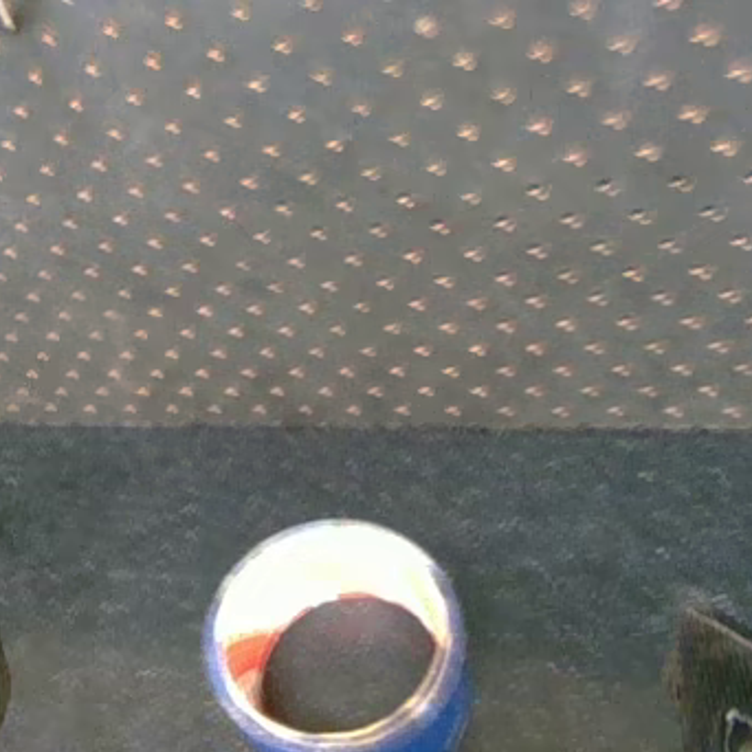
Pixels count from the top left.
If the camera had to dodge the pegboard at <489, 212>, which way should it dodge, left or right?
Left
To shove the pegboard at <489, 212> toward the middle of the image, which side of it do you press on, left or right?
Right
